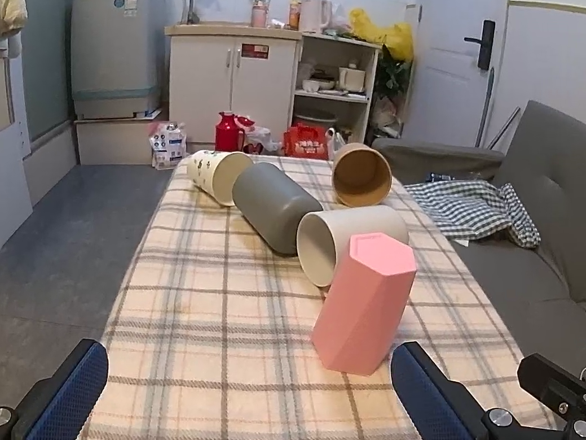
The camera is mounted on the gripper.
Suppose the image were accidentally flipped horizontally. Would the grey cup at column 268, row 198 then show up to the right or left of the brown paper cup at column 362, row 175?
Right
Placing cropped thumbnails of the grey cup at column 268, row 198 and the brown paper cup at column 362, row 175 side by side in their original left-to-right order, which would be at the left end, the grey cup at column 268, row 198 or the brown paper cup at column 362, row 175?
The grey cup
